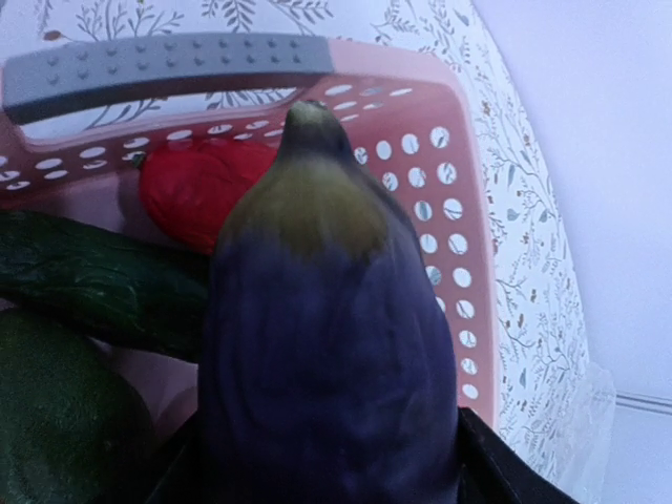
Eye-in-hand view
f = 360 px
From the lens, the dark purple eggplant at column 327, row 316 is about 2.5 inches away.
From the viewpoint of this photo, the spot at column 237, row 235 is 2.8 inches away.
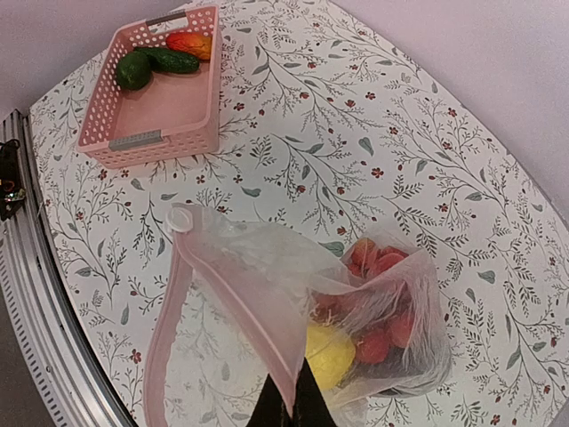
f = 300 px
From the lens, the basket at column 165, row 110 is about 18.1 inches away.
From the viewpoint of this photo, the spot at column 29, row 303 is 14.0 inches away.
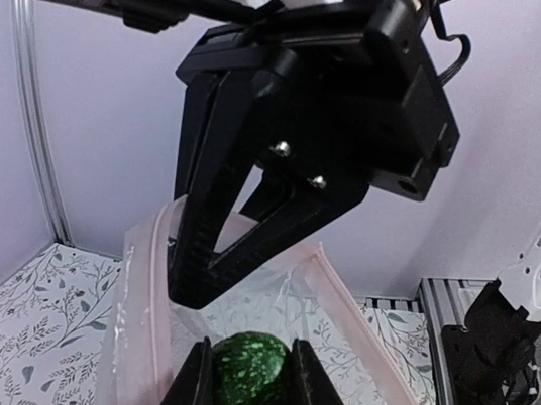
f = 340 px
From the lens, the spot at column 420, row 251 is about 20.8 inches away.
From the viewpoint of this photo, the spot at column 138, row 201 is 23.1 inches away.
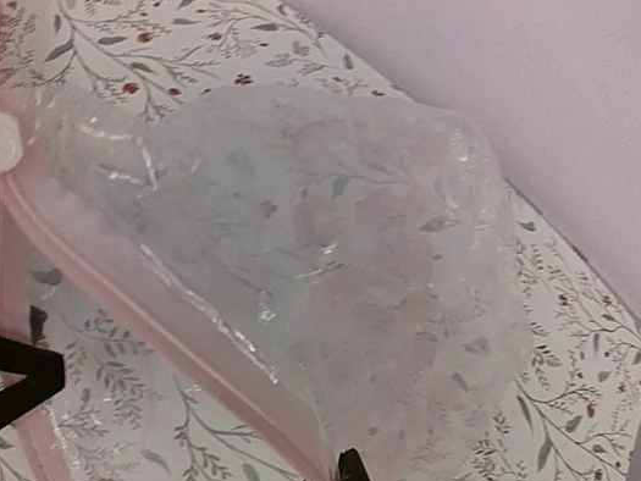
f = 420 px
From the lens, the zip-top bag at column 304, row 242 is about 11.2 inches away.
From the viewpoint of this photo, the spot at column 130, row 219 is 9.5 inches away.
